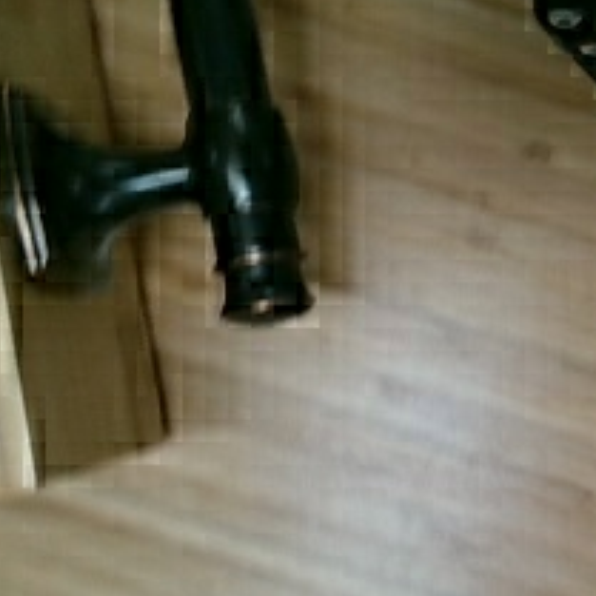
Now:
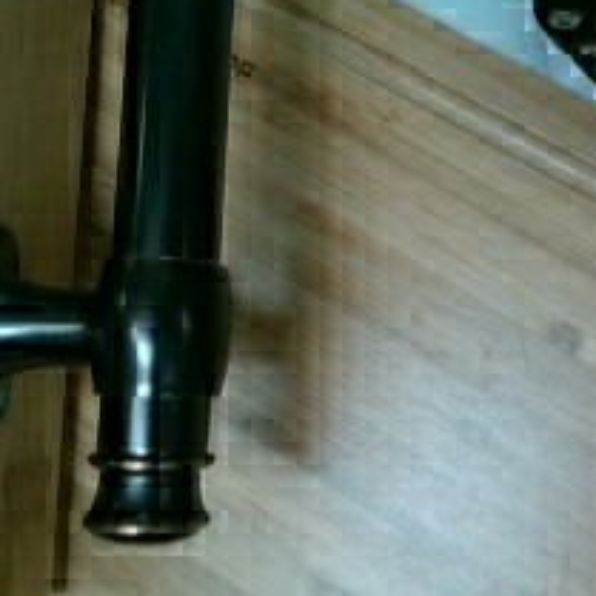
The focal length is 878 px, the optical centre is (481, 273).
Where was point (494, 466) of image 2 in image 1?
[501, 262]
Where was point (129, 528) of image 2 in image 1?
[262, 303]
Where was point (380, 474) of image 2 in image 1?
[412, 288]
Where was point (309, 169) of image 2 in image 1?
[297, 56]
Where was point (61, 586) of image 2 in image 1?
[167, 427]
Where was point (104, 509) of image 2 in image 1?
[234, 300]
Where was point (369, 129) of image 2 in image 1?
[340, 14]
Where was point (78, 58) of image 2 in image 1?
out of view
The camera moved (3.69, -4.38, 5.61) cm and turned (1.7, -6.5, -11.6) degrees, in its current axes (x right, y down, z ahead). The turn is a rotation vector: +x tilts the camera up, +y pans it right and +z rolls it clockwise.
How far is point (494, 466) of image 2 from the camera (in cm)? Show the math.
Same point in image 1: (501, 262)
Lens distortion: small
With the camera's turn undone = (501, 262) rotated by (-1.7, 6.5, 11.6) degrees = (600, 302)
Parallax in y = 302 - 466 = -164 px
Pixels from centre = 302 - 273 = 29 px
Depth = (focal length * move down - pixels from centre * move ahead) / parallax = (878 * (-4.38) - 29 * 5.61) / (-164) = (-3845.64 - 162.69) / (-164) = -4008.33 / (-164) = 24.4 cm
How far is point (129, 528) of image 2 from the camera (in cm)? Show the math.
Same point in image 1: (262, 303)
Lens distortion: small
With the camera's turn undone = (262, 303) rotated by (-1.7, 6.5, 11.6) degrees = (360, 294)
Parallax in y = 294 - 528 = -234 px
Pixels from centre = 294 - 273 = 21 px
Depth = (focal length * move down - pixels from centre * move ahead) / parallax = (878 * (-4.38) - 21 * 5.61) / (-234) = (-3845.64 - 117.81) / (-234) = -3963.45 / (-234) = 16.9 cm
